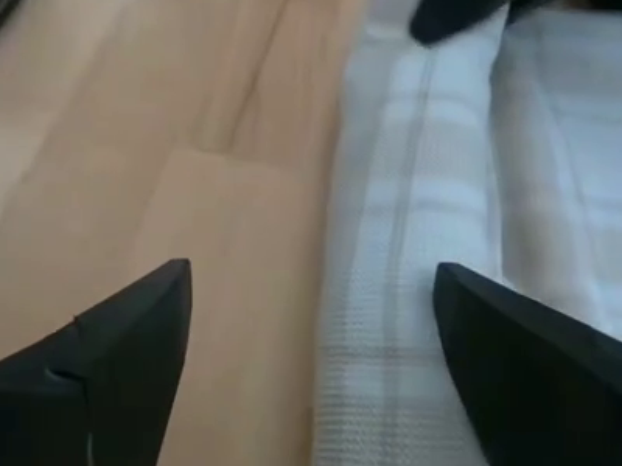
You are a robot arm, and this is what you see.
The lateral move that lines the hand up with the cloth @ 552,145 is 3.6 inches to the right.
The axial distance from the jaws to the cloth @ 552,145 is 3.0 inches.
